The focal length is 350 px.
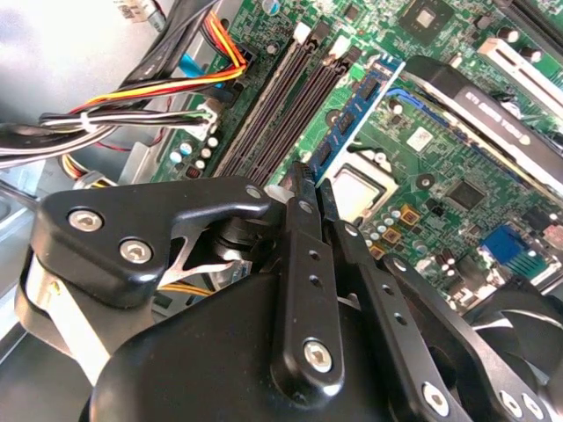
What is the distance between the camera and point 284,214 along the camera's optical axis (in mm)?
123

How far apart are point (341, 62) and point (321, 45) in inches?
0.58

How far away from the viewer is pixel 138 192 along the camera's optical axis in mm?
89

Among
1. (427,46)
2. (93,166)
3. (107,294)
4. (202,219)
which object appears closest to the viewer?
(107,294)

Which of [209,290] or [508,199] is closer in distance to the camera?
[508,199]

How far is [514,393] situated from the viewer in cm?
8.4

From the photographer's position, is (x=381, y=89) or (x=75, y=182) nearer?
(x=381, y=89)

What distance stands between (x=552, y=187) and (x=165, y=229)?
0.544 feet

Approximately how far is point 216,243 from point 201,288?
0.537 feet

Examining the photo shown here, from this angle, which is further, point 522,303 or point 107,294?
point 522,303

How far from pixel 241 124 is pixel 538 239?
0.674 feet

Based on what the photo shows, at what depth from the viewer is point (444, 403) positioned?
66 mm

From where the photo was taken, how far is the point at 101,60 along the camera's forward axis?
0.22 meters

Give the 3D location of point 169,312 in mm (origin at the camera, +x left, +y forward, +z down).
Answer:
(102, 320, 96)

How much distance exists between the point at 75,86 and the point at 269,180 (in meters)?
0.14

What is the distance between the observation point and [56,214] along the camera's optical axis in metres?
0.07

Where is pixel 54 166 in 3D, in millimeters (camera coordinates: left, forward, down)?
(142, 217, -26)

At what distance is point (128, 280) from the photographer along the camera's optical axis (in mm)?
68

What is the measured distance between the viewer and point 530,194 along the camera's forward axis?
9.19 inches

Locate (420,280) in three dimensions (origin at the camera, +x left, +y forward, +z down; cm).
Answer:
(-4.8, 11.9, 2.5)

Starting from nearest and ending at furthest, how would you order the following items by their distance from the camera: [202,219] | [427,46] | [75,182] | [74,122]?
[202,219] → [74,122] → [427,46] → [75,182]

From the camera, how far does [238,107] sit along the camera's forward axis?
0.21 meters

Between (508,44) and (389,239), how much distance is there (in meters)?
0.14
